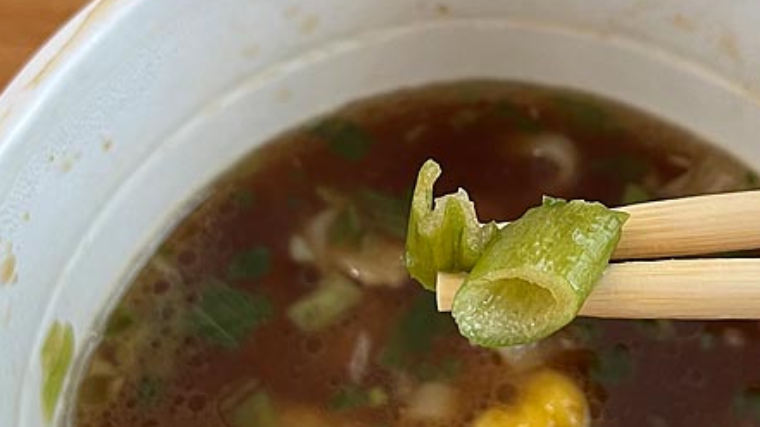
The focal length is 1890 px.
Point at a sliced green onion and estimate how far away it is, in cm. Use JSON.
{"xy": [536, 272], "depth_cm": 14.6}
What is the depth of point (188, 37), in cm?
17.1
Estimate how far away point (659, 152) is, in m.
0.188
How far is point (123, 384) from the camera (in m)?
0.172
